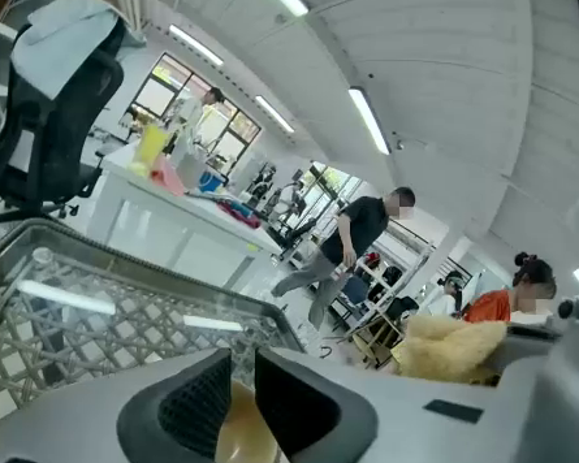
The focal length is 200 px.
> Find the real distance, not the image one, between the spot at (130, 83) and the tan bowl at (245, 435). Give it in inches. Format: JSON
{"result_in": 213.2}
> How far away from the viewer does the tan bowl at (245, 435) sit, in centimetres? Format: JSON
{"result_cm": 14.5}
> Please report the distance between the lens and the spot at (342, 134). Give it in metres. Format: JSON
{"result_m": 3.886}
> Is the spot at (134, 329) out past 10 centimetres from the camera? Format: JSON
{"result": true}
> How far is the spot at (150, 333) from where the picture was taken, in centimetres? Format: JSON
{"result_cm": 21.0}
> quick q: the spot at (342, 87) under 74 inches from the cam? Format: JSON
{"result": false}
